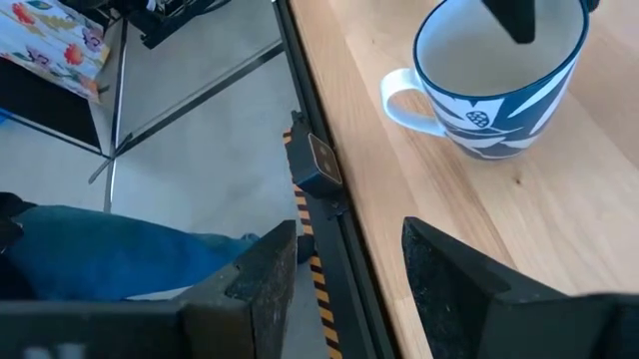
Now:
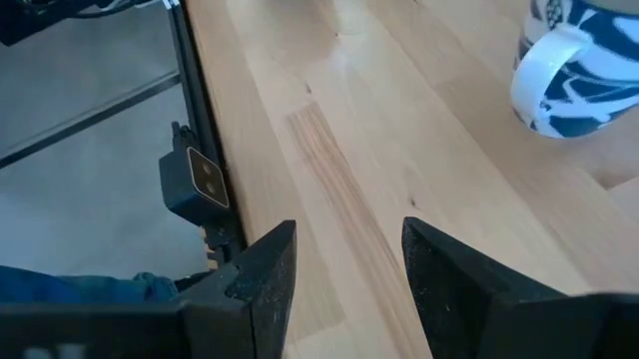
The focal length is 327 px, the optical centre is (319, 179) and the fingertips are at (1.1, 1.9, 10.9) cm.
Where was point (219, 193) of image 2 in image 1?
[333, 171]
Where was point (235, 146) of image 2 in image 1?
[342, 128]
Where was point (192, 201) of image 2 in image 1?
[315, 179]
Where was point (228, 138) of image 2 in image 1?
[335, 121]
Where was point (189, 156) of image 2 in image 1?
[310, 141]
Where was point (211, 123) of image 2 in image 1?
[319, 107]
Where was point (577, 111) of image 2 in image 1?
out of view
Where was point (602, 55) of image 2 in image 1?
out of view
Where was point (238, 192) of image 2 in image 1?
[346, 169]
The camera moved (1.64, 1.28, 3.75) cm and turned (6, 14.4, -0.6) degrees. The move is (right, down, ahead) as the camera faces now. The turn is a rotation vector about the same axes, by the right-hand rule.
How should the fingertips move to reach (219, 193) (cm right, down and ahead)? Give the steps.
Match in image 1: (333, 171)
Lens distortion: small
With the camera's turn undone = (333, 171) rotated by (-6, -14.4, 0.6) degrees = (250, 205)
Parallax in x = 250 − 219 = 31 px
Pixels from centre = 250 − 319 = -69 px
Depth = (focal length × move right − pixels from centre × move ahead) / parallax = (327 × 1.64 − (-69) × 3.75) / 31 = (536.28 − (-258.75)) / 31 = 795.03 / 31 = 25.6 cm
Right of the camera = (x − centre x) × depth / focal length = (219 − 319) × 25.6 / 327 = -7.8 cm
Down from the camera = (y − centre y) × depth / focal length = (193 − 179) × 25.6 / 327 = 1.1 cm
From the fingertips = (right, down, depth) − fingertips = (-7.8, 1.1, 25.6) − (1.1, 1.9, 10.9) = (-8.9, -0.8, 14.7) cm
Would closing now pinch that exact spot? no
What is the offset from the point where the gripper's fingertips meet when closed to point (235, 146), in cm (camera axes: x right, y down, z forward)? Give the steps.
Match in image 1: (342, 128)
Lens distortion: small
With the camera's turn undone = (342, 128) rotated by (-6, -14.4, 0.6) degrees = (260, 162)
Parallax in x = 260 − 235 = 25 px
Pixels from centre = 260 − 319 = -59 px
Depth = (focal length × move right − pixels from centre × move ahead) / parallax = (327 × 1.64 − (-59) × 3.75) / 25 = (536.28 − (-221.25)) / 25 = 757.53 / 25 = 30.3 cm
Right of the camera = (x − centre x) × depth / focal length = (235 − 319) × 30.3 / 327 = -7.8 cm
Down from the camera = (y − centre y) × depth / focal length = (146 − 179) × 30.3 / 327 = -3.1 cm
From the fingertips = (right, down, depth) − fingertips = (-7.8, -3.1, 30.3) − (1.1, 1.9, 10.9) = (-8.9, -5.0, 19.4) cm
Would closing now pinch that exact spot? no
